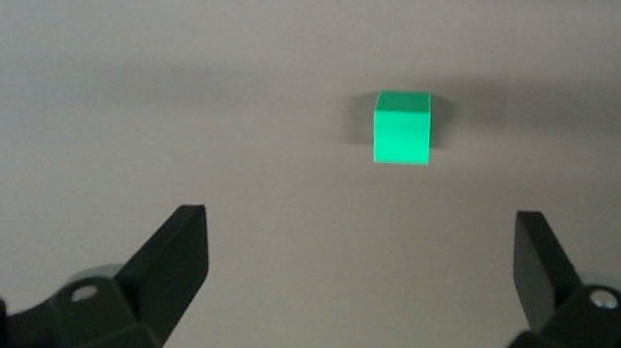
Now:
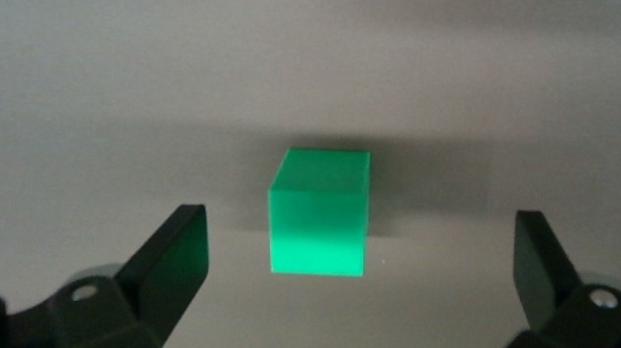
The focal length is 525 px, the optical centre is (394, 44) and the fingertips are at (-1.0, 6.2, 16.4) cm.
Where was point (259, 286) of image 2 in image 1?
[364, 170]
